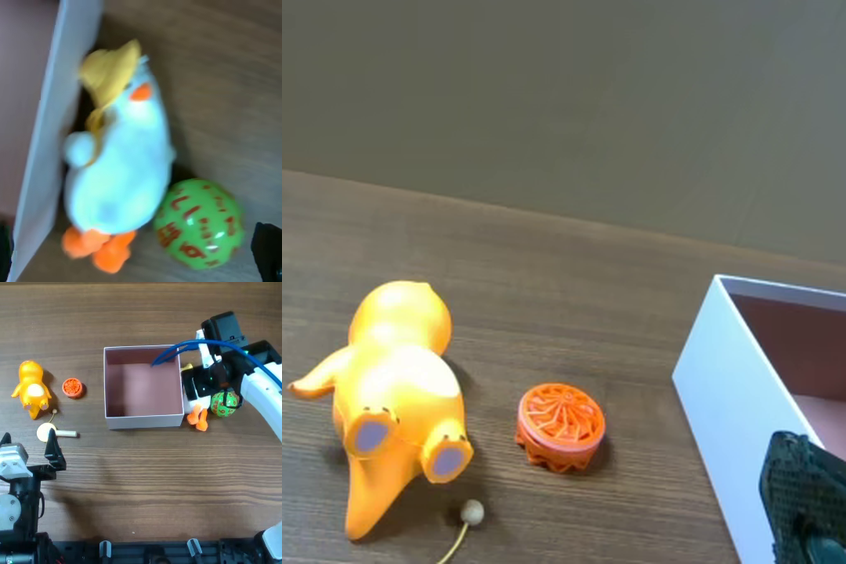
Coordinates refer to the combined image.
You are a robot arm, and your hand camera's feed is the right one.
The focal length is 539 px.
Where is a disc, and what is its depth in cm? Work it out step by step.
Location: (560, 427)
Opposite edges: (560, 382), (560, 472)
Size in the image = 472 − 382 = 90 px
Actual size ≈ 5.3 cm
Distance = focal length × actual size ÷ size in the image = 539 × 5.3 ÷ 90 = 31.7 cm
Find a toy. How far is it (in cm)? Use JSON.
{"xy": [398, 401], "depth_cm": 24.3}
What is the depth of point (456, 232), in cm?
55.1
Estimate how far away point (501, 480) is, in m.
0.297
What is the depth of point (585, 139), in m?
0.588
